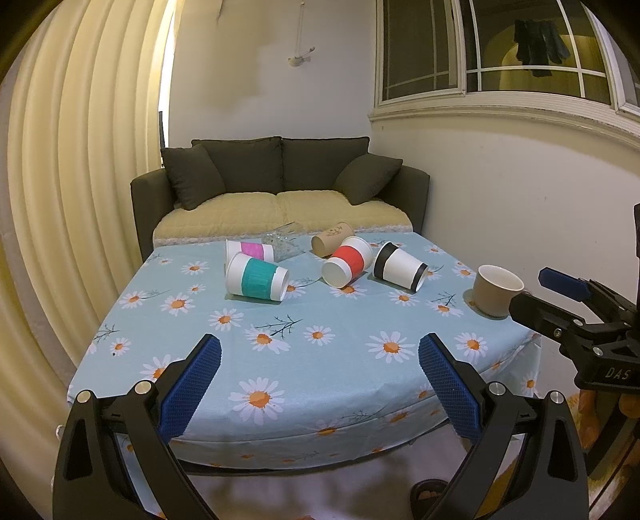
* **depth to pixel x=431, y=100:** 88.3 centimetres
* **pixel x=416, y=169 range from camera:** 103.9 centimetres
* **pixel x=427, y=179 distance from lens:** 101.1 centimetres
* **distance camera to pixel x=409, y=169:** 106.1 centimetres
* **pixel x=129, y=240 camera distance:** 95.9 centimetres
